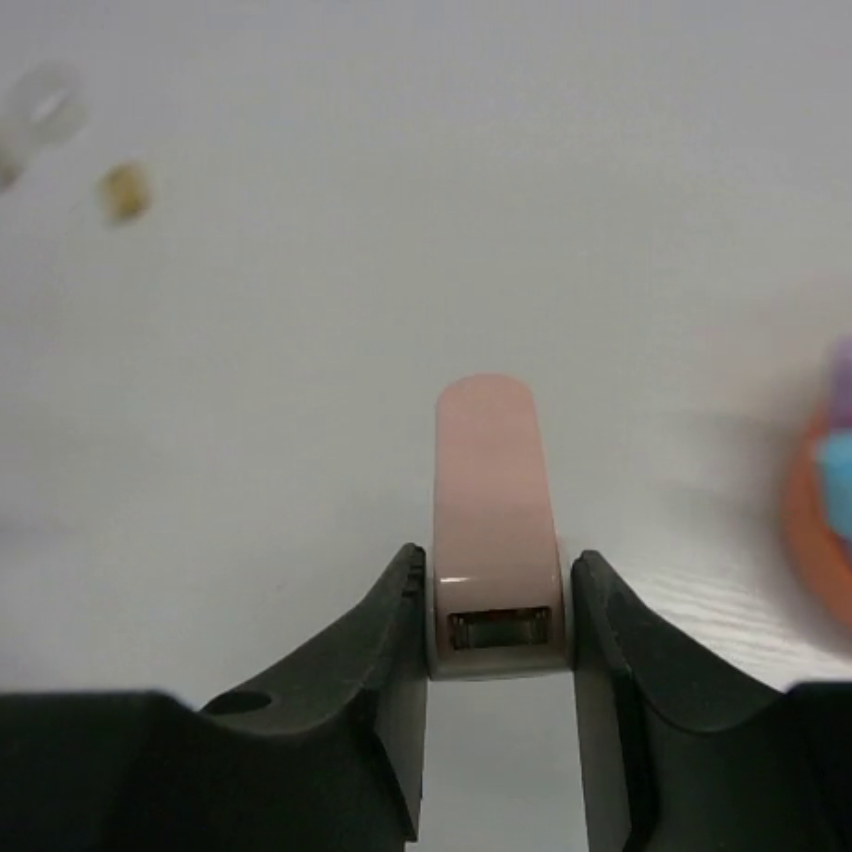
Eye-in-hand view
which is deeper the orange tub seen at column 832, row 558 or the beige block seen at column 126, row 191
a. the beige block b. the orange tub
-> a
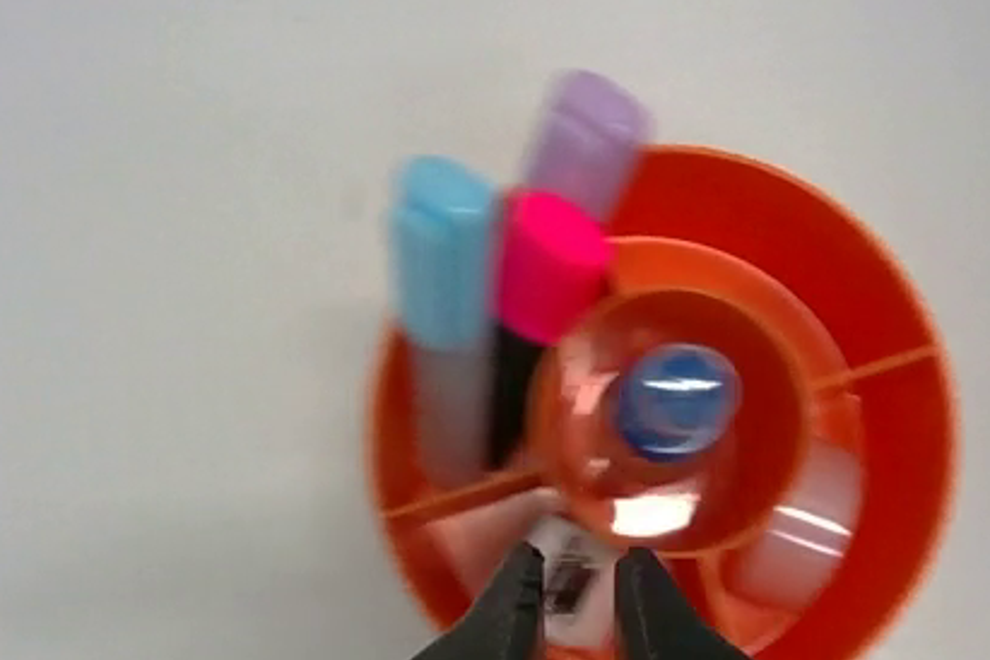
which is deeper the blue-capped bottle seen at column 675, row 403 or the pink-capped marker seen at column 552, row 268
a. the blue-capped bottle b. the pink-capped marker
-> b
